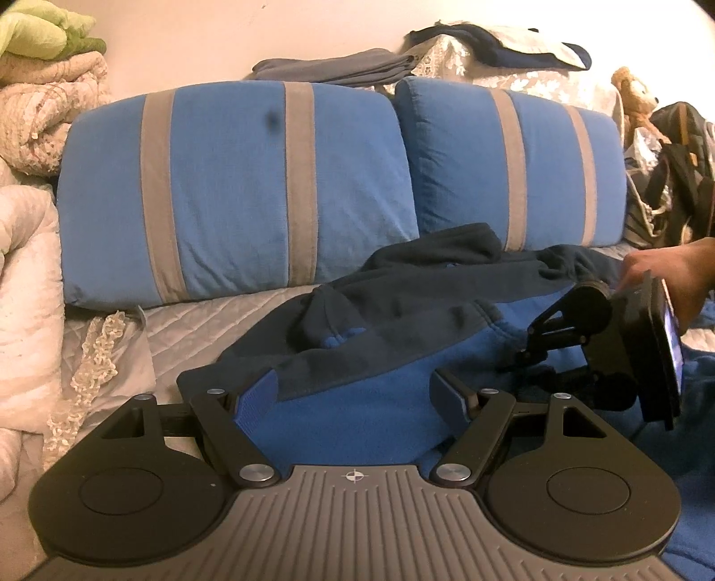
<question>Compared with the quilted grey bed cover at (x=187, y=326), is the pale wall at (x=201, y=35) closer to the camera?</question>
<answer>No</answer>
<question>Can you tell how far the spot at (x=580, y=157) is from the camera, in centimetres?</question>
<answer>Roughly 53.2 cm</answer>
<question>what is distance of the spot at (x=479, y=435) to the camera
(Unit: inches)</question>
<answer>Roughly 2.8 in</answer>
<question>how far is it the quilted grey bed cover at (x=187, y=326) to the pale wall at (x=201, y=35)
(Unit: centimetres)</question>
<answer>Roughly 70.1 cm</answer>
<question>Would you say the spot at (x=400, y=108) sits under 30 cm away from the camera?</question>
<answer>No</answer>
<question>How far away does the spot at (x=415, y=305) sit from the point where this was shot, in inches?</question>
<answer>Roughly 16.1 in</answer>
